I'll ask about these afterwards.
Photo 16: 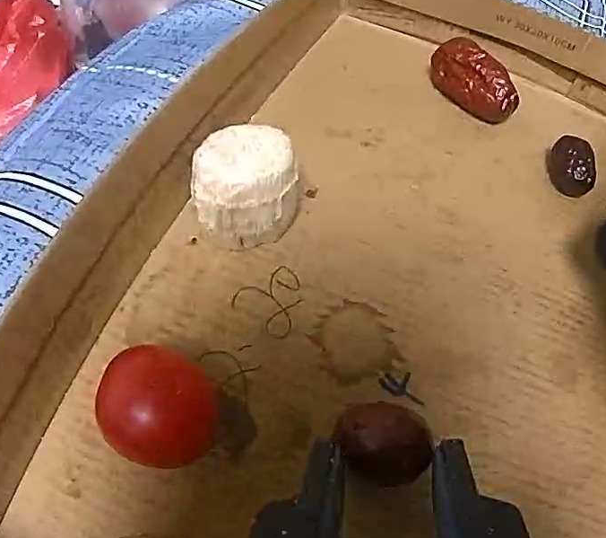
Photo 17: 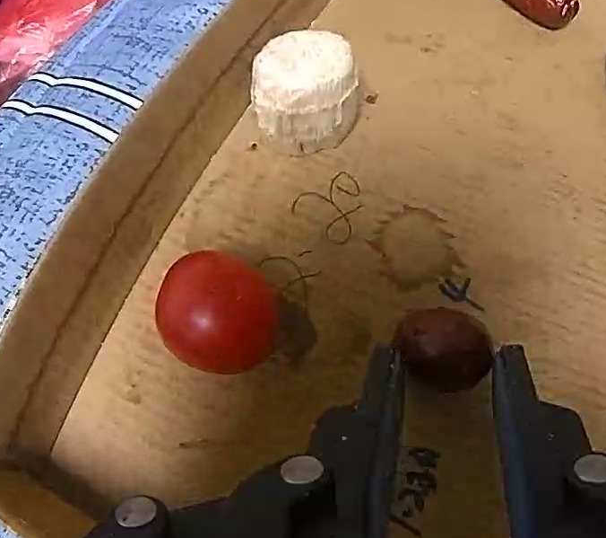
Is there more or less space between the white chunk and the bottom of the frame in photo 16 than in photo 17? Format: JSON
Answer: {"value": "less"}
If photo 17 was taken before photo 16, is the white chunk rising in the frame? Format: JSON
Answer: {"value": "no"}
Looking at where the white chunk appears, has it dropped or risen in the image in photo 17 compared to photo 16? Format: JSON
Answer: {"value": "risen"}
